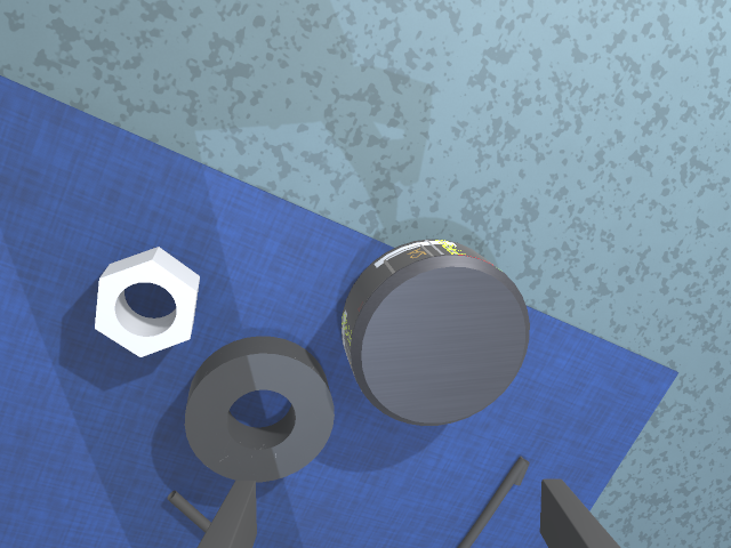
Depth-wise, along the approach, the can lies in front of the fingers by 11.3 cm.
The forward offset of the nut from the gripper's fingertips along the tool axis is 11.2 cm.
Pointing the fingers straight at the spot at (x=276, y=90) calls for a shift of 4.5 cm to the left and 12.5 cm up.
For alignment with the can, the direction of travel is right.
In the pointing direction, the distance still to close between the jaws and the roll of tape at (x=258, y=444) is 13.0 cm.
The sideways correction needed to align the end effector with the roll of tape is 5.9 cm to the left.
Distance from the claw tips to the spot at (x=237, y=160) is estimated at 16.6 cm.
The horizontal and vertical correction to target the nut is 10.7 cm to the left and 2.4 cm up.
